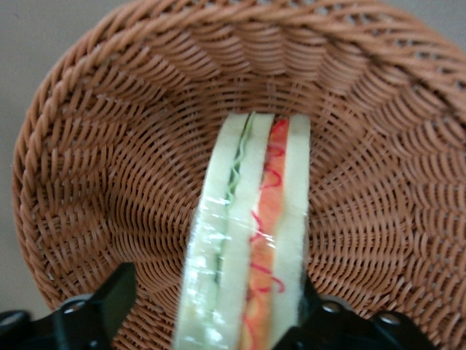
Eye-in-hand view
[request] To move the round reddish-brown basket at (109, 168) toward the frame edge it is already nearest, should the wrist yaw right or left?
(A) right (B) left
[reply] A
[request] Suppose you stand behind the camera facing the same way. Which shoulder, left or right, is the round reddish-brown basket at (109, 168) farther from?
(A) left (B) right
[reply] B
